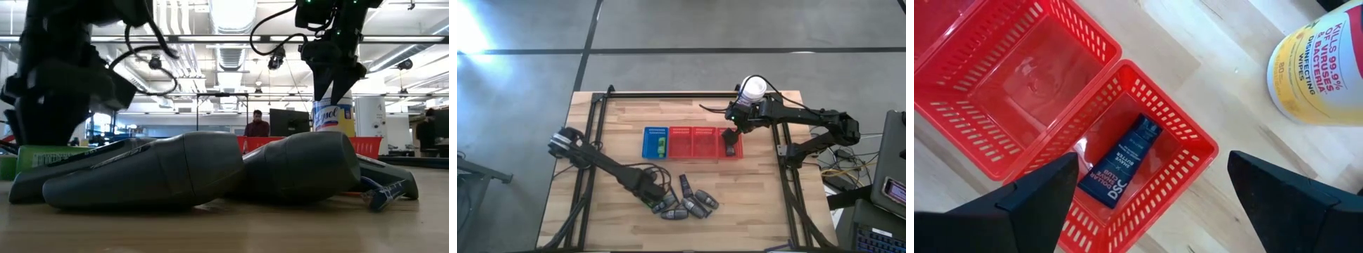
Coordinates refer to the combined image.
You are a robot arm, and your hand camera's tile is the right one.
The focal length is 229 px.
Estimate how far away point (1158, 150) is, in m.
0.25
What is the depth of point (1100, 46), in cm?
21.2
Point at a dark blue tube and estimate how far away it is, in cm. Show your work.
Position in the image: (1124, 165)
Opposite edges: (1095, 198), (1148, 118)
Size in the image = √((1148 - 1095)² + (198 - 118)²) = 96 px
Physical size ≈ 10.1 cm
Depth = focal length × physical size / size in the image = 229 × 10.1 / 96 = 24.1 cm
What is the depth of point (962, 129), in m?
0.19
